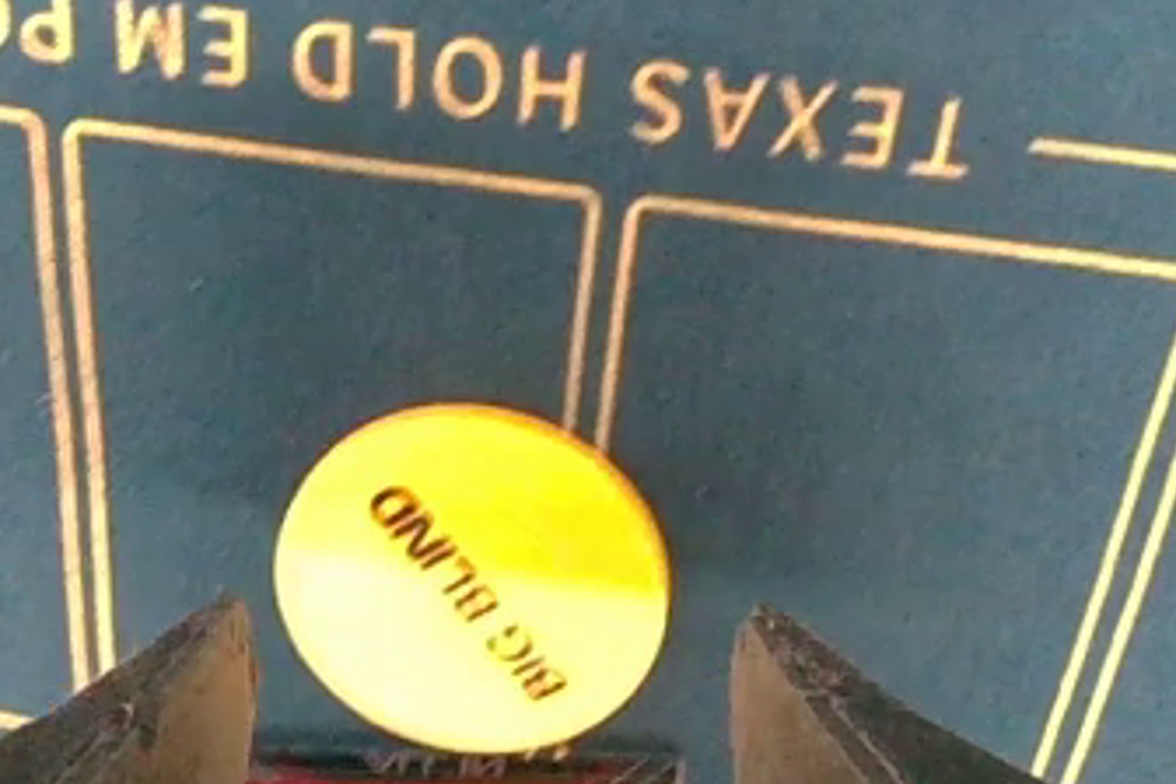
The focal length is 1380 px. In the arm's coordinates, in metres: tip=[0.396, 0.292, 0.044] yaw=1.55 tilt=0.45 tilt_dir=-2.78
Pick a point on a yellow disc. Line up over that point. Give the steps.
Yellow disc: at (470, 568)
Where the gripper would land: (512, 559)
Error right in the image ≈ -0.005 m
Error up in the image ≈ -0.001 m
Image right, in the arm's axes = (cos(yaw), sin(yaw)) = (cos(1.55), sin(1.55)) = (0.021, 1.000)
Image up, in the arm's axes = (-sin(yaw), cos(yaw)) = (-1.000, 0.021)
Move = error right × image right + error up × image up = -0.005 × (0.021, 1.000) + (-0.001) × (-1.000, 0.021) = (0.001, -0.005) m
New position = tip + move = (0.396, 0.292) + (0.001, -0.005) = (0.397, 0.287) m
Distance to move = √(0.001² + (-0.005)²) = 0.005 m
Already lined up (within 0.02 m)? 0.005 < 0.02, so yes
